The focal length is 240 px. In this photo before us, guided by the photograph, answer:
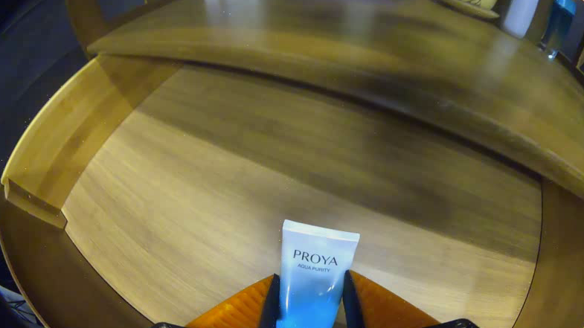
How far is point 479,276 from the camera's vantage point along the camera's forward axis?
0.419 feet

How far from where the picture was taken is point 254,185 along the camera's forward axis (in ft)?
0.625

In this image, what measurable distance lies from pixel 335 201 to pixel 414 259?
0.257ft

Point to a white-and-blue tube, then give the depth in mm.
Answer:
(312,300), 113 mm

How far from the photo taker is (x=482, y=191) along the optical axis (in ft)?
0.547

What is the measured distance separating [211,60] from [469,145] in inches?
9.14

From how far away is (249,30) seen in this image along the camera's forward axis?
12.2 cm

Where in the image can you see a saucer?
(469, 7)

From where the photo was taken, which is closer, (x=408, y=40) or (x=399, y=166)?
(x=408, y=40)

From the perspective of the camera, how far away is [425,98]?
0.266ft

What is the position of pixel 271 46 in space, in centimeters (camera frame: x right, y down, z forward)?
(-1.1, -6.6, 10.6)

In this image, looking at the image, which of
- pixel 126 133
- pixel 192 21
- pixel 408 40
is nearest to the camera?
pixel 408 40

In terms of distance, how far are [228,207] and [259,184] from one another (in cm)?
3.2

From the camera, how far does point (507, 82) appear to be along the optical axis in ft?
0.289

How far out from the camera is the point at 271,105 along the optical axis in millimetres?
237

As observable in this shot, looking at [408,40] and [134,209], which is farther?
[134,209]

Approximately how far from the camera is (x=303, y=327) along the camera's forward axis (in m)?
0.103

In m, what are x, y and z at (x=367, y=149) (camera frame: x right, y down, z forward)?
(0.064, -0.015, 0.200)

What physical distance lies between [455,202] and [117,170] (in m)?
0.326
